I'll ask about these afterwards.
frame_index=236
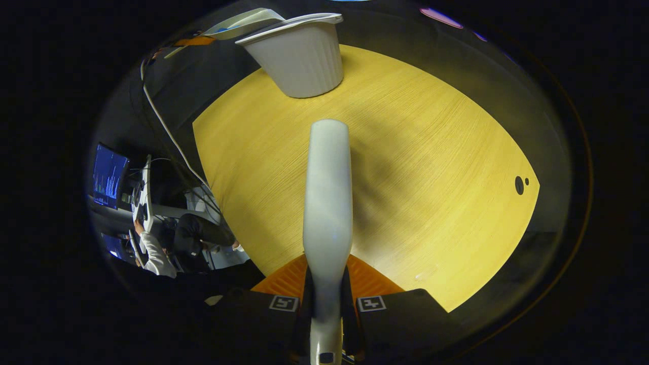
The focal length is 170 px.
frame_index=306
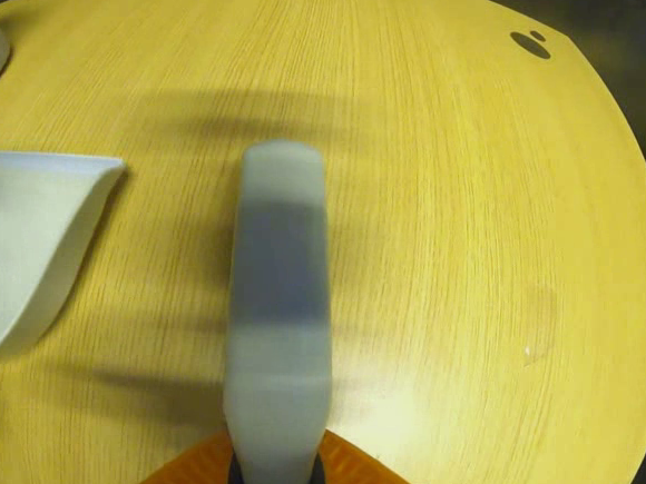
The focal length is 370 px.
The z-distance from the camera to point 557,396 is 0.163 metres.
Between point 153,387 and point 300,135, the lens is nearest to point 153,387.
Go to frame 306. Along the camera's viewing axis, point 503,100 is 0.228 metres out.
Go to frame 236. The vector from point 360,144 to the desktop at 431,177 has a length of 0.130 metres.
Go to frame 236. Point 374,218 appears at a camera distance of 0.228 metres.
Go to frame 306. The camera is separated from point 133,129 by 0.174 metres.
